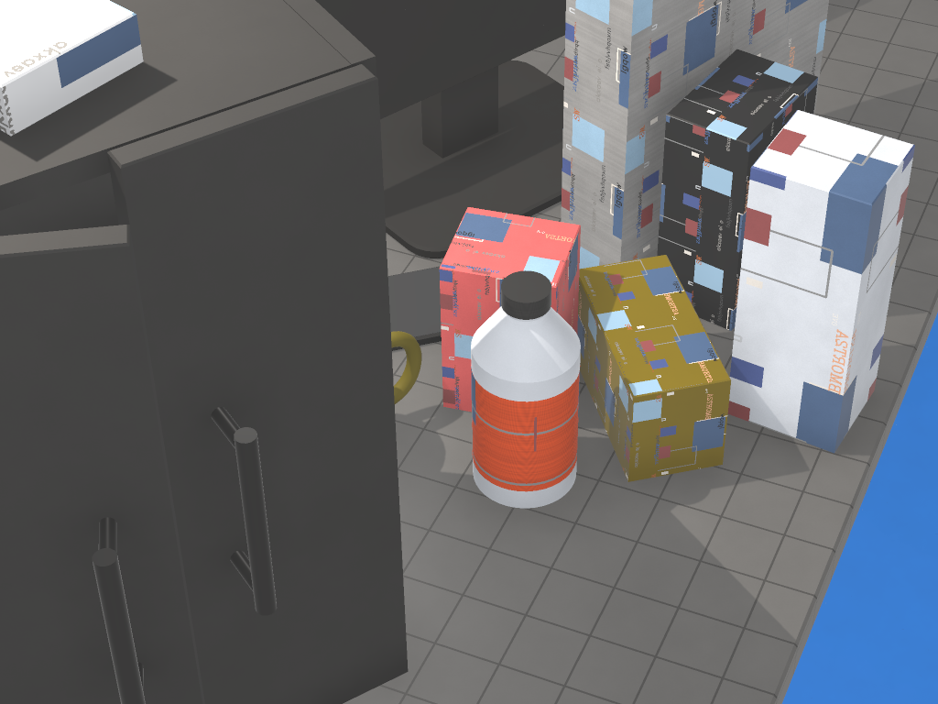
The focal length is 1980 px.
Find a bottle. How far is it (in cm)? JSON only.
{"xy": [525, 397], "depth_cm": 118.2}
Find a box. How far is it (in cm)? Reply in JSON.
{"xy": [719, 172], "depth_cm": 129.4}
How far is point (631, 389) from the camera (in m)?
1.216
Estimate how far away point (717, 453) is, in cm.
126.2
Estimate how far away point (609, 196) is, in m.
1.354
